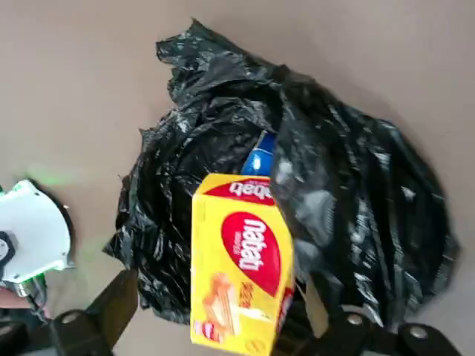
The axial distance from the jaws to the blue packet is 10.7 centimeters.
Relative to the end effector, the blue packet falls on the right.
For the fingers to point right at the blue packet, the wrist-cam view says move up.
